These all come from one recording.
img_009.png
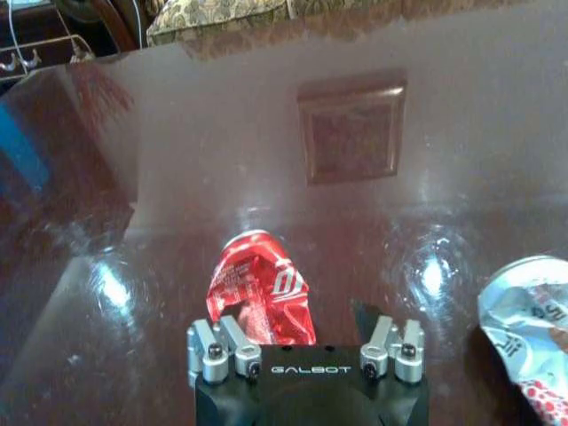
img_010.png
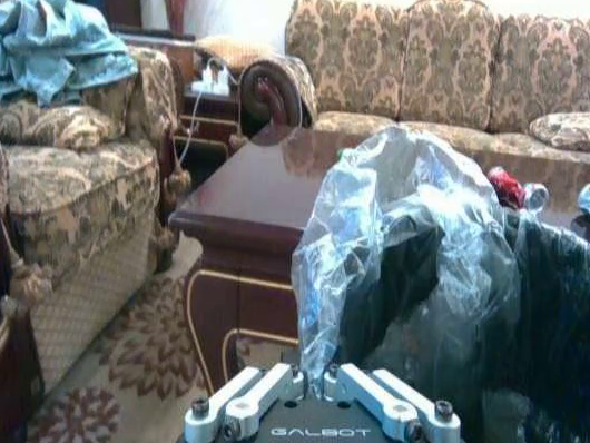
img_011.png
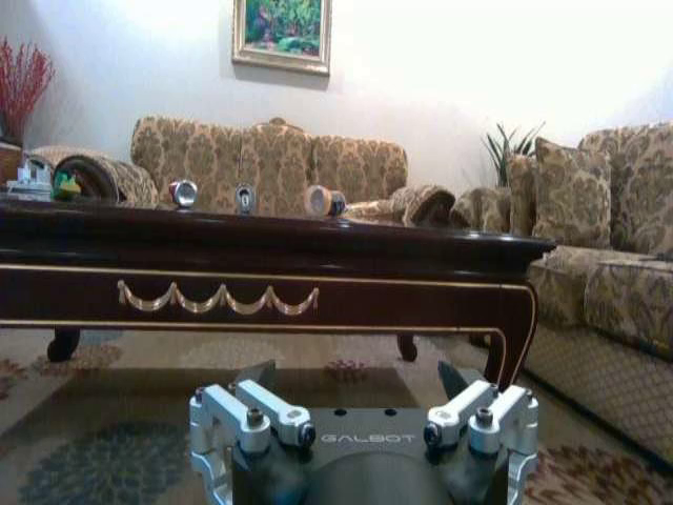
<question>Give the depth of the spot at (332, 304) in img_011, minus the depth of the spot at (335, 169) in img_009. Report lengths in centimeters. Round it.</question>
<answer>56</answer>
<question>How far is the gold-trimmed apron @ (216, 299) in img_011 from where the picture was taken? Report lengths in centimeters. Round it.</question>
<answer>82</answer>
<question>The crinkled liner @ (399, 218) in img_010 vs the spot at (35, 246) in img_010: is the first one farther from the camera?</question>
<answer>Nope</answer>
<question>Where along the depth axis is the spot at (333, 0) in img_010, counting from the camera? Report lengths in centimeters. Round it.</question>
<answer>229</answer>
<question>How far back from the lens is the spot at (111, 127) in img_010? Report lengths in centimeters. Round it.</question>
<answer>124</answer>
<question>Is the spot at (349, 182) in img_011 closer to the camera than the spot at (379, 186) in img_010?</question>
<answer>Nope</answer>
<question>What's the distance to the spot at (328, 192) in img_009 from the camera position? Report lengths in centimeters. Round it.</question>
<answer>30</answer>
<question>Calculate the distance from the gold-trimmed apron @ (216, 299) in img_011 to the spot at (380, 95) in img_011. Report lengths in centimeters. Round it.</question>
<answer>254</answer>
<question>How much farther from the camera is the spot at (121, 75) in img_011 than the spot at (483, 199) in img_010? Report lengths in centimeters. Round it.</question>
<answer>240</answer>
